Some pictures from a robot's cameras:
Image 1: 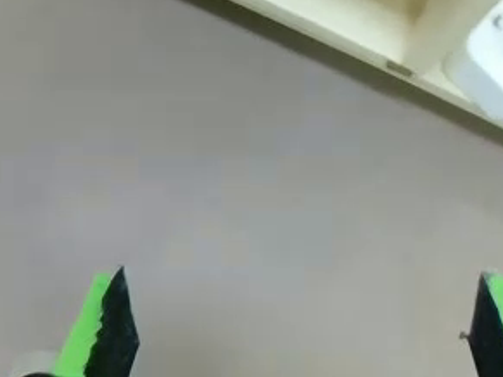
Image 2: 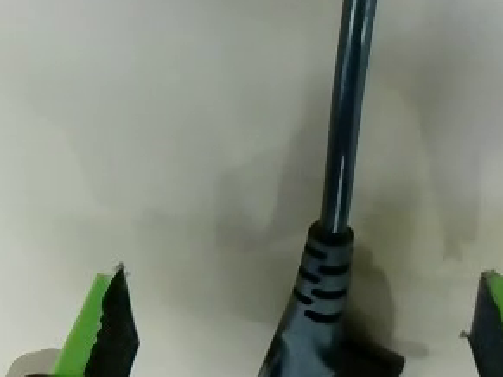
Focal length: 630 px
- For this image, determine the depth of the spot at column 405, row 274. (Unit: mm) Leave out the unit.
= 166
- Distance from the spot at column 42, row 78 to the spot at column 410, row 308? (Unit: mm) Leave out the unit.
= 119
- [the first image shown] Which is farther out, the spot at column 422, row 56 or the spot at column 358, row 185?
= spot at column 358, row 185
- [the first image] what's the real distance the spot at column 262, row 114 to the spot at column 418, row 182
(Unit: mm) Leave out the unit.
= 138
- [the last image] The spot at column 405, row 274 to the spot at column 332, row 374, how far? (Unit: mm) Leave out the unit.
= 34
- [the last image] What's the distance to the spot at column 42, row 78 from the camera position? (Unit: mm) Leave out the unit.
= 161
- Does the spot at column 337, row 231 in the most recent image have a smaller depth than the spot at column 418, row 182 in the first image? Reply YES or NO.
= YES
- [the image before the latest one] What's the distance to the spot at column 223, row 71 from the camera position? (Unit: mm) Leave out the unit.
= 487
